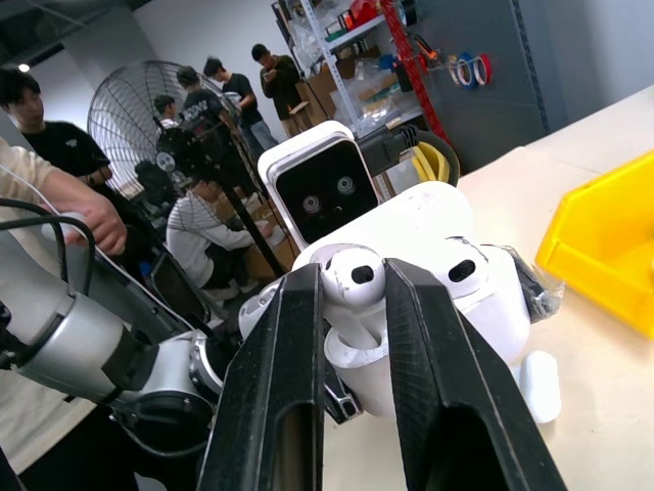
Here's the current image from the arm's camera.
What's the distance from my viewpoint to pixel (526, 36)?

Depth: 89.3 centimeters.

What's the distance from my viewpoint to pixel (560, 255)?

Depth: 33.1 centimeters.

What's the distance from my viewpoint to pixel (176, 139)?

Depth: 111.1 centimeters.

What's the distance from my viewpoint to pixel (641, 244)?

Depth: 35.6 centimeters.

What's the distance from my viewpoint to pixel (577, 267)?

Depth: 31.7 centimeters.

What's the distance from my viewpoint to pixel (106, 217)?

Depth: 84.4 centimeters.

